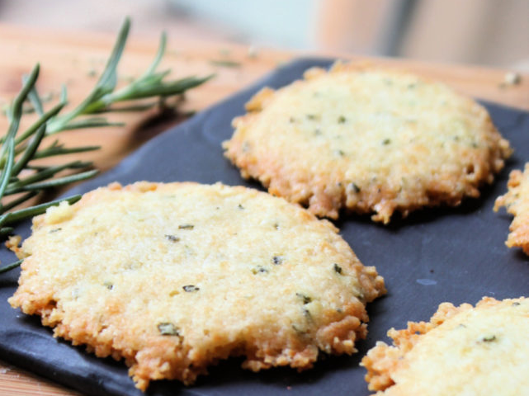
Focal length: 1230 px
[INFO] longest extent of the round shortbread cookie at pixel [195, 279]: 0.065 metres.
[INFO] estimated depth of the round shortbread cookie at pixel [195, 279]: 0.222 metres.
